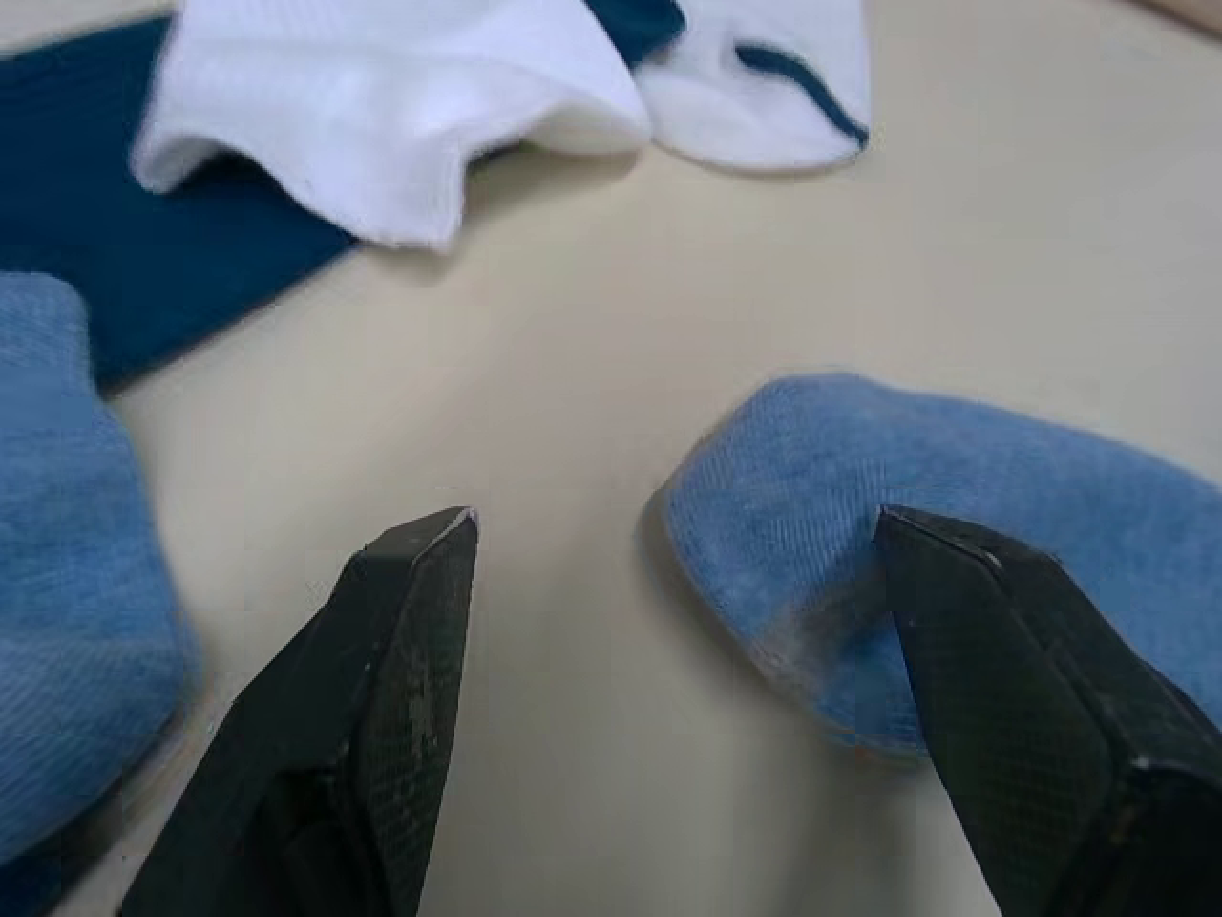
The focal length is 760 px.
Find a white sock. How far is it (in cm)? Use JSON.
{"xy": [367, 104], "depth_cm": 14.5}
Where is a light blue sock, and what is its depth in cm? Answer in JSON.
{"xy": [96, 654], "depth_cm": 8.5}
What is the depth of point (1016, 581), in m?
0.069
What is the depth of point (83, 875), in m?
0.079
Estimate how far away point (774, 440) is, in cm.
10.5
